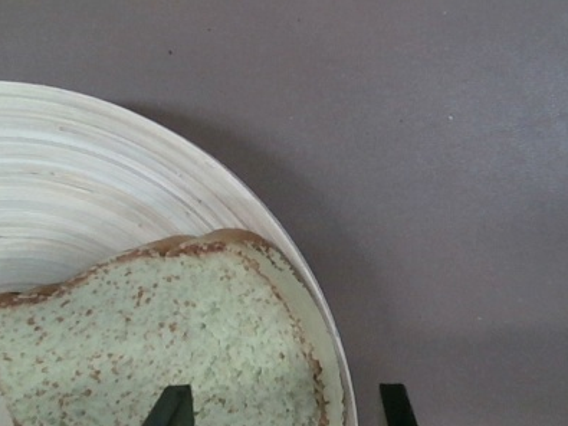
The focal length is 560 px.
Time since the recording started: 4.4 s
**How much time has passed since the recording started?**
4.4 seconds have passed since the recording started.

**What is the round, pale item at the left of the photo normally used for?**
Serving or holding food

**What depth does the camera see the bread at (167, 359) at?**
222 millimetres.

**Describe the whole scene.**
A slice of bread with a browned crust and speckled surface lies on a round, pale plate with a streaky pattern. The plate sits on a plain greyish surface, and two dark gripper fingertips show at the bottom edge.

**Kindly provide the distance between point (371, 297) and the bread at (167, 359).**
94 millimetres.

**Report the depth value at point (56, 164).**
236 millimetres.

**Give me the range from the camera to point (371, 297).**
255 millimetres.

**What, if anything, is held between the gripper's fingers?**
The gripper doesn't appear to be holding anything.

